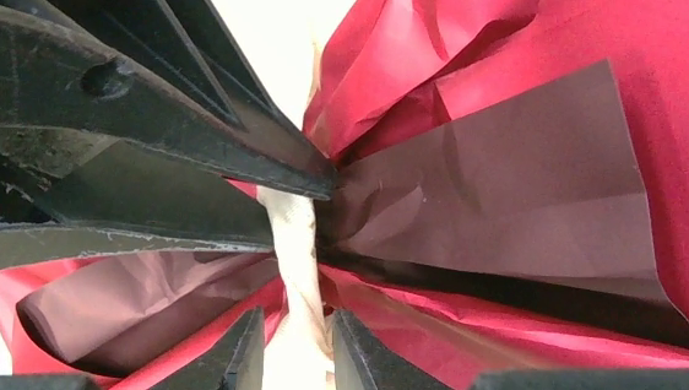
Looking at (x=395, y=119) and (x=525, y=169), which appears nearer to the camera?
(x=525, y=169)

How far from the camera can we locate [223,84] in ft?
0.450

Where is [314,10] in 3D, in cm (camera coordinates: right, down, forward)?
(-1.3, -7.7, 22.0)

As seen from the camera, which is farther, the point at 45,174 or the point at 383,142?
the point at 383,142

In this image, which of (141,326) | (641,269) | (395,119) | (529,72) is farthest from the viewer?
(141,326)

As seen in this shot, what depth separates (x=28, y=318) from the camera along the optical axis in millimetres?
185

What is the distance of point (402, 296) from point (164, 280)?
0.087 metres

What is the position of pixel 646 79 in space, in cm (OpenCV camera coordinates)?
(5.6, -2.1, 10.2)

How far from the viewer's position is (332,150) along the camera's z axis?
0.157 m

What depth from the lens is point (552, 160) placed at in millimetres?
110

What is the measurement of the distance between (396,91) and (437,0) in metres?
0.024

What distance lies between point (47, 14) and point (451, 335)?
0.346ft

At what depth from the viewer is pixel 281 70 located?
0.221m

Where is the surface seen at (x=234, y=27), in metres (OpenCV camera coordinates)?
(-0.051, -0.077, 0.242)

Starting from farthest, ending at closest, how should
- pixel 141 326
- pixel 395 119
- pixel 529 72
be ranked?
pixel 141 326 > pixel 395 119 > pixel 529 72

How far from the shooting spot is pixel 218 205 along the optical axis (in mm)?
158

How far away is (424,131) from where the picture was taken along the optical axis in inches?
5.31

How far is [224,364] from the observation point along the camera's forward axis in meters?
0.095

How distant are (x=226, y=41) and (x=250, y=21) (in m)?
0.100

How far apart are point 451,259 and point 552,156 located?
0.111 ft

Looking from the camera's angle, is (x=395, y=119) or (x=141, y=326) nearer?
(x=395, y=119)

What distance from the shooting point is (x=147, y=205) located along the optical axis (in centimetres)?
13.8

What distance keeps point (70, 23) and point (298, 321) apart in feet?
0.354
